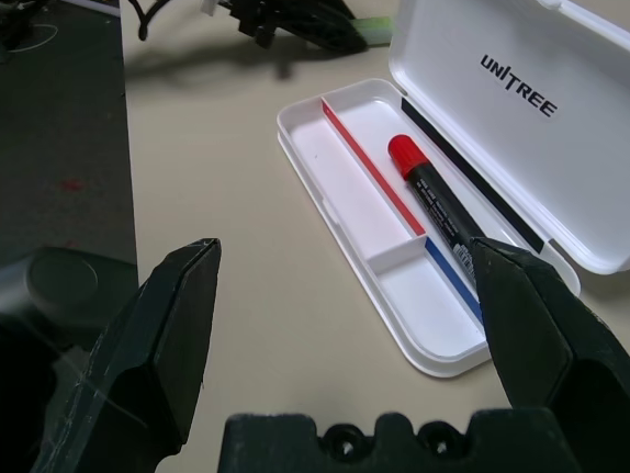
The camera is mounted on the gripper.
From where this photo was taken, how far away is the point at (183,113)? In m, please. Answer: Approx. 0.316 m.
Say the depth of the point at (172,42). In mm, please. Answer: Approx. 379 mm.
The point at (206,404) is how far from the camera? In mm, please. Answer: Approx. 189 mm.
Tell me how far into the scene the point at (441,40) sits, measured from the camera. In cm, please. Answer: Approx. 24.9 cm.
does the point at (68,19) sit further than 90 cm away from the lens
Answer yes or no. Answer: Yes.
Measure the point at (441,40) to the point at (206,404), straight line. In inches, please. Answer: Approx. 9.1 in.
